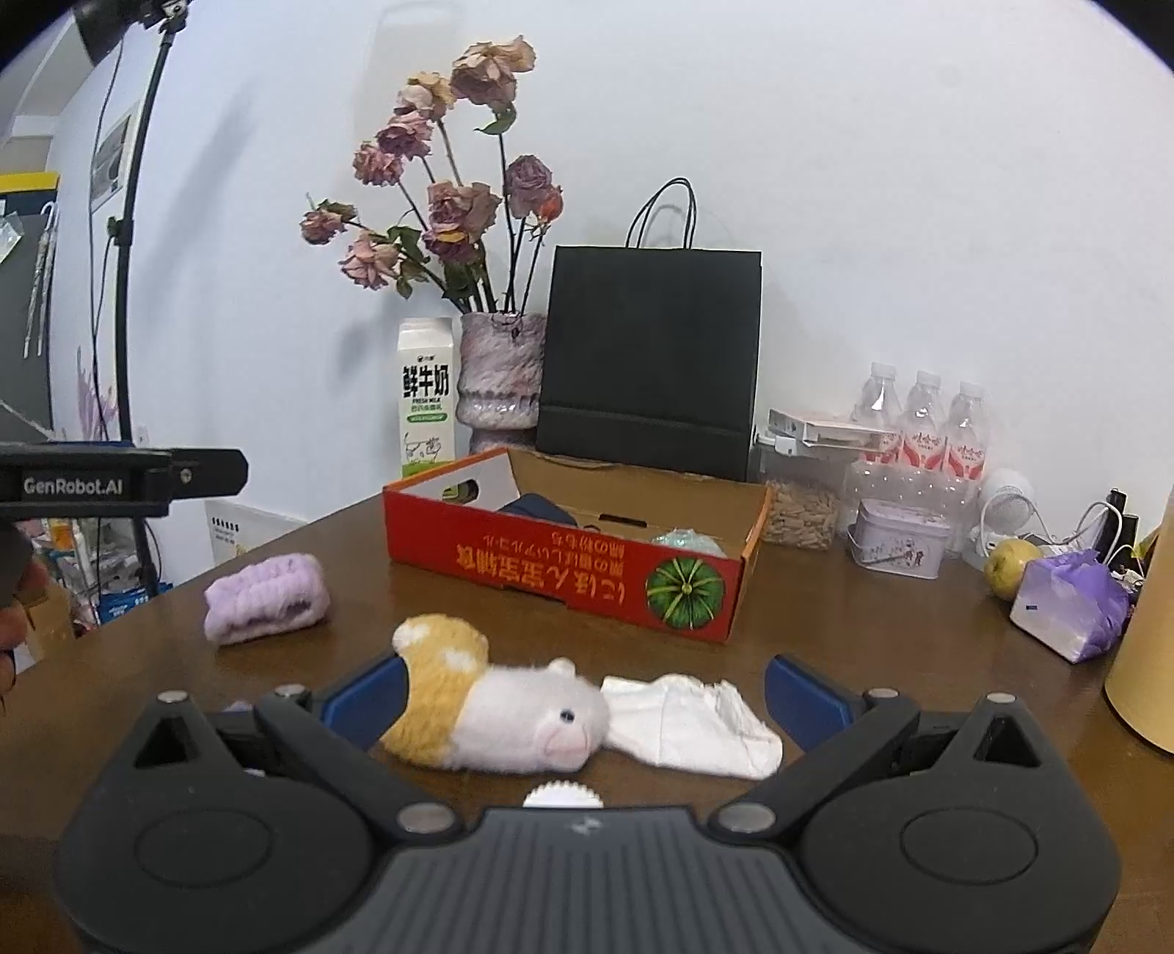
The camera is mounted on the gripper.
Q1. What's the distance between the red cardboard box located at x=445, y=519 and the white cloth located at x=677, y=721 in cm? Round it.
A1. 26 cm

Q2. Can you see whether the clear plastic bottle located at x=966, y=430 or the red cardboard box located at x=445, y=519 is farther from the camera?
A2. the clear plastic bottle

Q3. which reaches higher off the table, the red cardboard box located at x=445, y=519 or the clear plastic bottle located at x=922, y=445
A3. the clear plastic bottle

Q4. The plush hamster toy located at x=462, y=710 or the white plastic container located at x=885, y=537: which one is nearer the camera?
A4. the plush hamster toy

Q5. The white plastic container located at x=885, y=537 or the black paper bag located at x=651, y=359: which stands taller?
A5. the black paper bag

